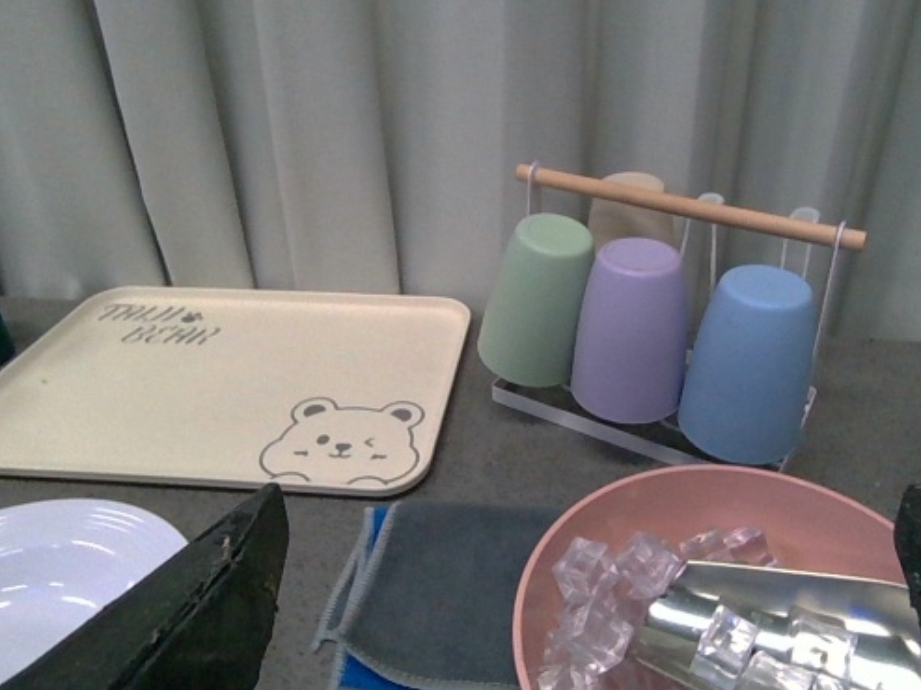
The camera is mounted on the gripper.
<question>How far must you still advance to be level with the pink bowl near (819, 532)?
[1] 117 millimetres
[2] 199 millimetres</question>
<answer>[2]</answer>
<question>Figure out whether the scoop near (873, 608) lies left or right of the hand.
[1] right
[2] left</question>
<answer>[1]</answer>
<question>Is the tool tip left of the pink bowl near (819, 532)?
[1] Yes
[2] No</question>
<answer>[1]</answer>
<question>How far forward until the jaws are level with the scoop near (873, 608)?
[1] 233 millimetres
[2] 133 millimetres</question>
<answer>[2]</answer>
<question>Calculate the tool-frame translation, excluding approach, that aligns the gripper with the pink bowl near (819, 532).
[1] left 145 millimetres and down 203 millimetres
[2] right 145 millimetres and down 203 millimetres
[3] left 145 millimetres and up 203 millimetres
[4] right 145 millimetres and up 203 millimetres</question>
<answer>[2]</answer>
